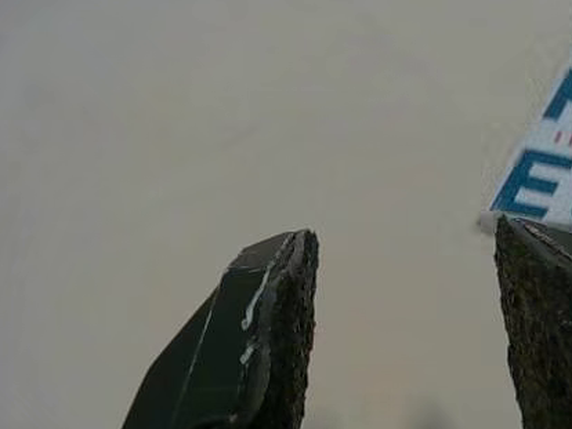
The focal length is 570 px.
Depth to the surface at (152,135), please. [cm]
34.6

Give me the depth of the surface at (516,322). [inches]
3.7

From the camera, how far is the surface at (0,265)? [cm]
31.3

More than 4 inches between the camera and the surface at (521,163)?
Yes

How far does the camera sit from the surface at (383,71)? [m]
0.318

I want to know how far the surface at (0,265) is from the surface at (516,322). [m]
0.289

